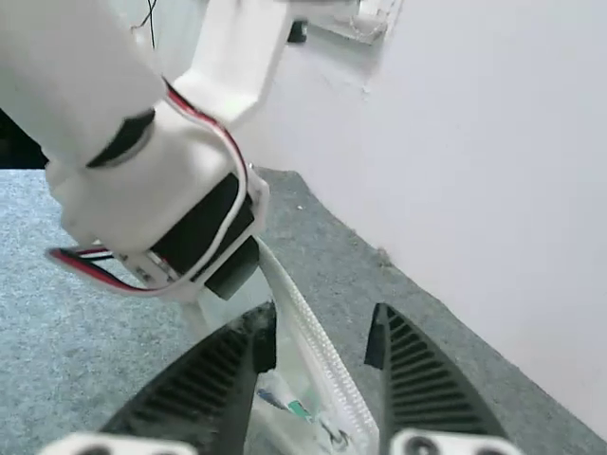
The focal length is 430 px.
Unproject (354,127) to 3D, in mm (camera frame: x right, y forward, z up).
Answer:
(65, 670, 158)

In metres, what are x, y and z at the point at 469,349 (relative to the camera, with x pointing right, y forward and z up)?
(0.181, 0.496, -0.140)

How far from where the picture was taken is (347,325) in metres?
0.466

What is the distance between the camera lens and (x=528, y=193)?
18.63 inches

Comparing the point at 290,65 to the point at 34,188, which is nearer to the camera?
the point at 34,188

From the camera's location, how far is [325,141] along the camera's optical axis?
0.724 metres

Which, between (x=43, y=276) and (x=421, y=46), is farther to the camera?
(x=421, y=46)

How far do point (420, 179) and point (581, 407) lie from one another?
31.6cm

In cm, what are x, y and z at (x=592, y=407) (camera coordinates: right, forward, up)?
(28.7, 43.8, -18.4)

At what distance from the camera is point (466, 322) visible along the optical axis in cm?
54.1

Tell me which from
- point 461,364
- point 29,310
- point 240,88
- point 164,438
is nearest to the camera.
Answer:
point 164,438

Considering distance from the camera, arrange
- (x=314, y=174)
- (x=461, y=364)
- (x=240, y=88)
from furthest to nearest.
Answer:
(x=314, y=174) → (x=461, y=364) → (x=240, y=88)

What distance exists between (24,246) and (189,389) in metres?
0.427

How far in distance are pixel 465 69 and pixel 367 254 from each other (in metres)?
0.269

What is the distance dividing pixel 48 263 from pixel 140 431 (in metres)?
0.408

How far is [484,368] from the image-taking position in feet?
1.557

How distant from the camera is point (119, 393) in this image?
323 mm

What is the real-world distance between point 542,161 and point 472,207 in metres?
0.094

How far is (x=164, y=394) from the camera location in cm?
8.6

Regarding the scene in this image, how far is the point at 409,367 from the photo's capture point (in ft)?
0.317

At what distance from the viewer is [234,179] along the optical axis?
0.140 m

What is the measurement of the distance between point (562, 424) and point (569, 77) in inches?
13.89

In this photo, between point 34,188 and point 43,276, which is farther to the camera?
point 34,188
